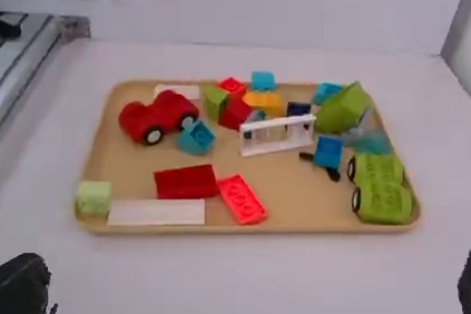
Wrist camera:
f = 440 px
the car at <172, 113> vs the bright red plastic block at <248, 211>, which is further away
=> Looking at the car at <172, 113> and the bright red plastic block at <248, 211>, the one further back is the car.
